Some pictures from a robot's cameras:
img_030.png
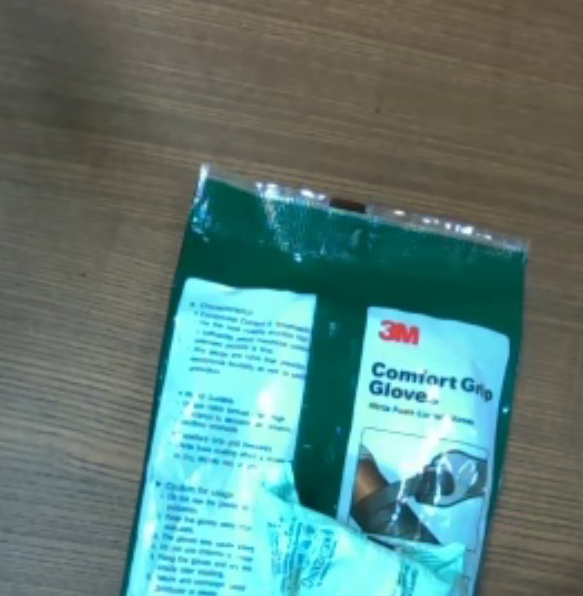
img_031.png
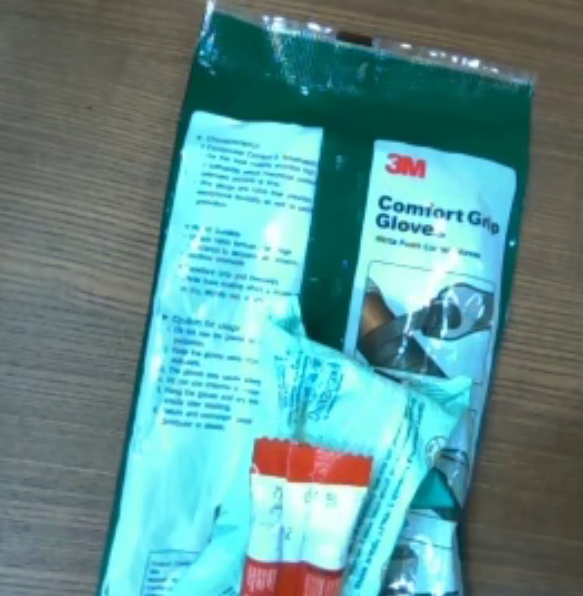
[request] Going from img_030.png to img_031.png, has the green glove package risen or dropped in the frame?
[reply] risen
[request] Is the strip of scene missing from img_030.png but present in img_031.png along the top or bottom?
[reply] bottom
